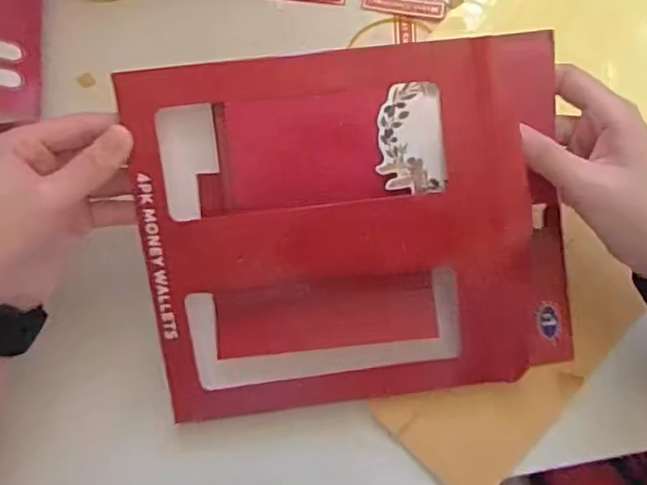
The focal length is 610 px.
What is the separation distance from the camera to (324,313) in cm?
35.1

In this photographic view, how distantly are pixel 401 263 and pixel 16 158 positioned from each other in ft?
0.680

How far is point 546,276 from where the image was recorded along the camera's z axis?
1.162ft

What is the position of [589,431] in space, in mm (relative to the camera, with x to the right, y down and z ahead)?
(162, 115, 364)

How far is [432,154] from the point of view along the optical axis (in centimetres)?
31.7

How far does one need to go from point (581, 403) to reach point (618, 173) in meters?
0.152

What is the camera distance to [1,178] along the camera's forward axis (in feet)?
1.012

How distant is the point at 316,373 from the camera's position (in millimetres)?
354

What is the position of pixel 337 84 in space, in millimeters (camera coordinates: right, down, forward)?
(8, -87, 331)

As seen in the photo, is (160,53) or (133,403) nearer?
(133,403)

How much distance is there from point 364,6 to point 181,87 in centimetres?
17.8

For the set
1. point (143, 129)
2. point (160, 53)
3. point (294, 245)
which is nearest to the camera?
point (143, 129)

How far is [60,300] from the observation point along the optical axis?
0.343 meters

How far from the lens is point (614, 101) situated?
296 mm

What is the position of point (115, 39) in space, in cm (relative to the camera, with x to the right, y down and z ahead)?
(-14.3, -14.1, 42.4)

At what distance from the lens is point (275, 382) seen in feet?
1.166

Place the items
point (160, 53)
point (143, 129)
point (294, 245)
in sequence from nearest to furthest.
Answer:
point (143, 129) < point (294, 245) < point (160, 53)

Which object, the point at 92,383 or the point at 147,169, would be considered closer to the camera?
the point at 147,169

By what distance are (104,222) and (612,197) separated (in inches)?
10.64

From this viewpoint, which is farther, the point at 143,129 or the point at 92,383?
the point at 92,383

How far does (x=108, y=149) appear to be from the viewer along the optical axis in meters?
0.312

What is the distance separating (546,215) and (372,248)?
0.343 ft

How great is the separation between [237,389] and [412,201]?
0.146 meters
